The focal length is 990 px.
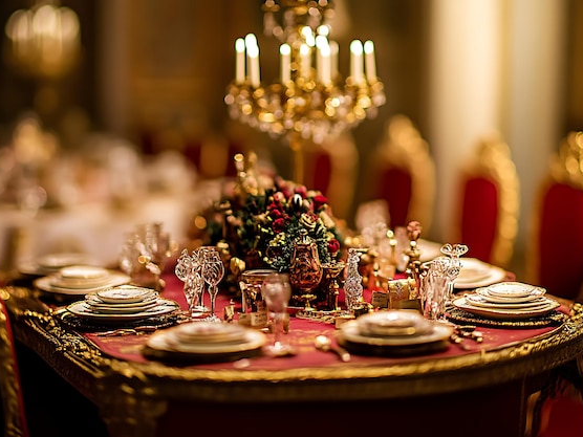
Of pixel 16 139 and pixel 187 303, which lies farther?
pixel 16 139

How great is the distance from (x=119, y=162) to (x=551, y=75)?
3.48 meters

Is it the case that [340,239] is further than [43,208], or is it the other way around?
[43,208]

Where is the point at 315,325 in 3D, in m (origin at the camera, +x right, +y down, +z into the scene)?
(0.07, 0.30, 2.78)

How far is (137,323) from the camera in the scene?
2.75 m

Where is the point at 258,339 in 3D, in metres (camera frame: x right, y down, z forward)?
(-0.08, 0.30, 2.44)

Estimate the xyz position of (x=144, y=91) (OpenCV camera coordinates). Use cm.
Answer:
(-153, -131, 1027)

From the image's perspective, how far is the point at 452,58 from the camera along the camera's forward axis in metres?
8.57

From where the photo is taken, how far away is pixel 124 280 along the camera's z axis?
327 cm

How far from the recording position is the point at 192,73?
10297 mm

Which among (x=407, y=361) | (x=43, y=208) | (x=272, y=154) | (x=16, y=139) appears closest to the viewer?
(x=407, y=361)

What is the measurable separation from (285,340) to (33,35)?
6747 mm

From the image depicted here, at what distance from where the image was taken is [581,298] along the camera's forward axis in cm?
377

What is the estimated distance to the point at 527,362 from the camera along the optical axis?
2470mm

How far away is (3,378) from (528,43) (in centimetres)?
648

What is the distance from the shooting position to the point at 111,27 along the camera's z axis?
1030cm

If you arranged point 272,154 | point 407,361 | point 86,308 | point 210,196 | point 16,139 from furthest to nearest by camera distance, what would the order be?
point 272,154, point 16,139, point 210,196, point 86,308, point 407,361

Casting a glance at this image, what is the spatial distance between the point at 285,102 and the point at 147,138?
5.98 meters

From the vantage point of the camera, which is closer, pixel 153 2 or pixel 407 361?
pixel 407 361

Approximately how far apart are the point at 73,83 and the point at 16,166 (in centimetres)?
491

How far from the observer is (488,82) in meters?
8.50

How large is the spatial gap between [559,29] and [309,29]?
4570 millimetres

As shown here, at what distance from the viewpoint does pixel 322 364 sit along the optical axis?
7.69ft
